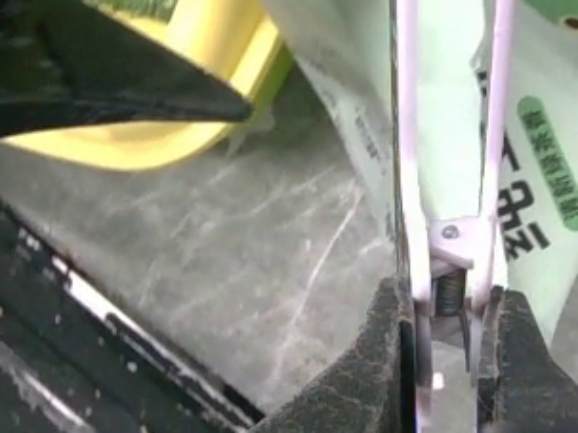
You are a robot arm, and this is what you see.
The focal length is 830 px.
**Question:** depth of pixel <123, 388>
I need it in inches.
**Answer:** 20.0 inches, roughly.

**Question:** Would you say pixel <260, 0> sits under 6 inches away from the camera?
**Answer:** no

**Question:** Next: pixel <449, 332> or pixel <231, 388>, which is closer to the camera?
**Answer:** Closer: pixel <449, 332>

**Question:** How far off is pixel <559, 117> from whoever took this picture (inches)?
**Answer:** Around 12.5 inches.

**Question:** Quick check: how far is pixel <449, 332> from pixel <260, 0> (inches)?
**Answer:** Close to 10.7 inches.

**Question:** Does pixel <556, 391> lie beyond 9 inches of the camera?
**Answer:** no

